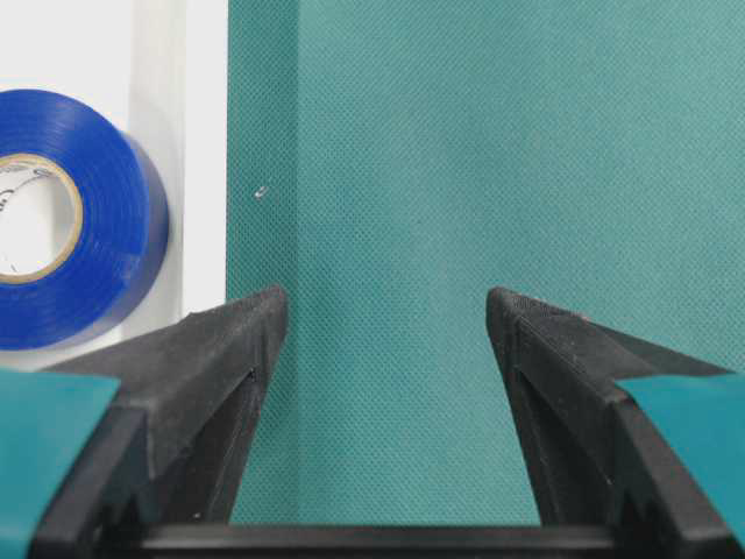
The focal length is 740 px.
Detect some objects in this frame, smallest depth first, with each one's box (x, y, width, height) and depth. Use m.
blue tape roll: [0, 90, 168, 259]; 0.208 m
white box: [0, 0, 228, 370]; 0.234 m

